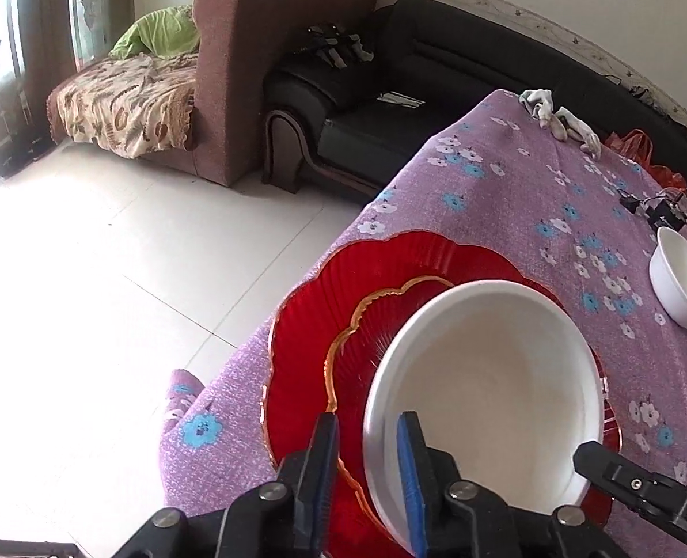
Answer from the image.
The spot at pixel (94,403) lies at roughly 83.3cm from the camera.
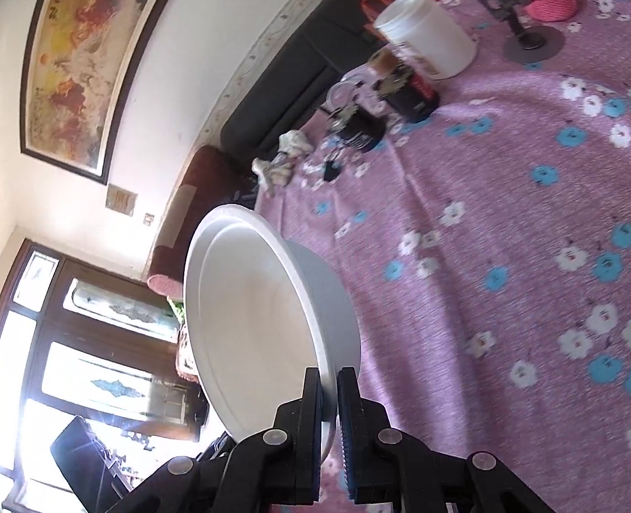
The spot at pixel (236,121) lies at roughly 158.3cm from the camera.
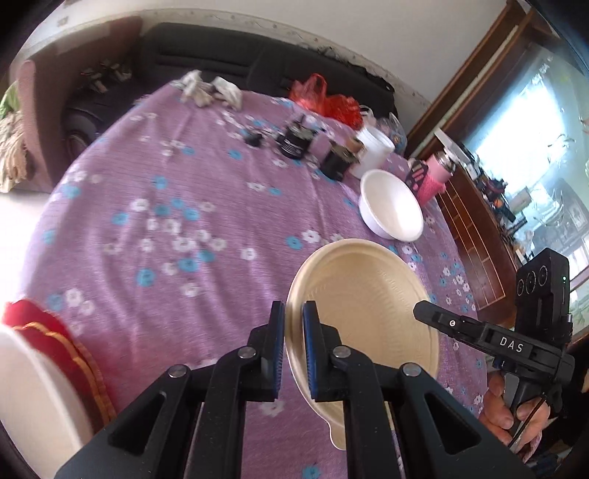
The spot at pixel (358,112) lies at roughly 104.9cm from the camera.
